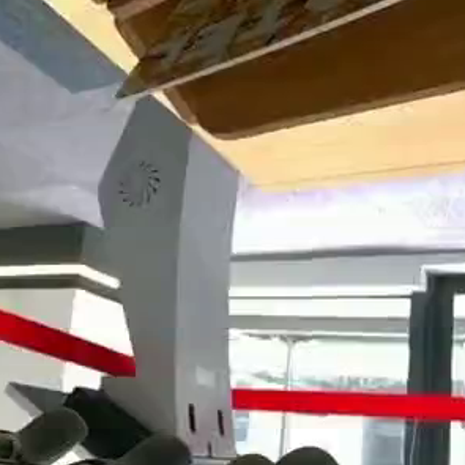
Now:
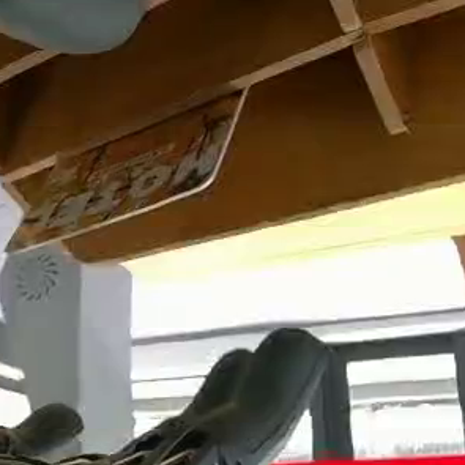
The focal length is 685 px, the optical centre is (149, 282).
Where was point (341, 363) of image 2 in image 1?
[448, 294]
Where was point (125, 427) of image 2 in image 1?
[217, 343]
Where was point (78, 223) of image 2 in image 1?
[223, 53]
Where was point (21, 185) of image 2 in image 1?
[137, 22]
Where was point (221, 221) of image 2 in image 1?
[418, 76]
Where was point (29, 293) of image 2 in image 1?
[130, 200]
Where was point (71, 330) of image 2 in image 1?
[170, 240]
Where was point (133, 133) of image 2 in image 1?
out of view
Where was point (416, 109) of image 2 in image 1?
out of view
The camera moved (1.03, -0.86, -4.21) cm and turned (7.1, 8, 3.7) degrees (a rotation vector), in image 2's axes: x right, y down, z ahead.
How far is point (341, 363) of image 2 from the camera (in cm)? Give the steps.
Match in image 1: (448, 294)
Lens distortion: small
Corrected for the turn = (448, 294) rotated by (-7.1, -8, -3.7) degrees = (345, 361)
Parallax in x = 345 - 341 = 4 px, too small to triangulate
Depth ~ 285.1 cm
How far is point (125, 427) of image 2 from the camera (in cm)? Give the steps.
Match in image 1: (217, 343)
Lens distortion: small
Corrected for the turn = (217, 343) rotated by (-7.1, -8, -3.7) degrees = (128, 428)
Parallax in x = 128 - 125 = 3 px, too small to triangulate
Depth ~ 127.4 cm
